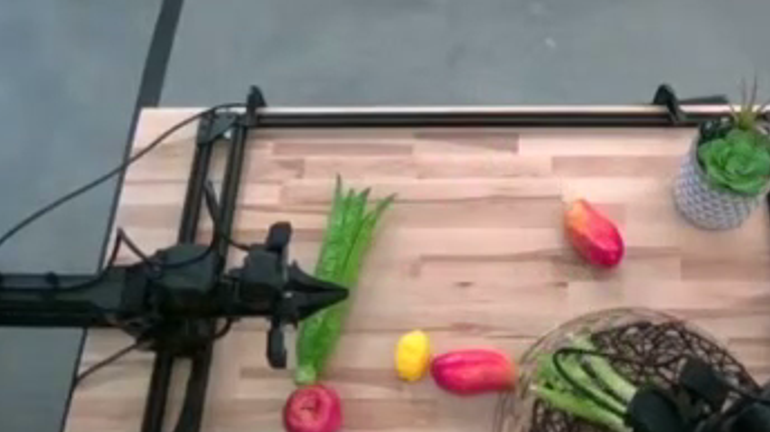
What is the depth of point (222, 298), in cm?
88.0
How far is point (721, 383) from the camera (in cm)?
82.0
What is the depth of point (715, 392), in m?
0.812
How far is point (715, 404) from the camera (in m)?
0.808
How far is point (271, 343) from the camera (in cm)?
85.8
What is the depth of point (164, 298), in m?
0.843
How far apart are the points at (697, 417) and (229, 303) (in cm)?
56.0
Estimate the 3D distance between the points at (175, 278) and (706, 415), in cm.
59.8
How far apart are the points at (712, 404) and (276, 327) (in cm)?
52.1
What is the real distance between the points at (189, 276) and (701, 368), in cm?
59.1
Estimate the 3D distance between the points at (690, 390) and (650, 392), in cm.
7.9
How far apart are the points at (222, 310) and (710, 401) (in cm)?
59.3
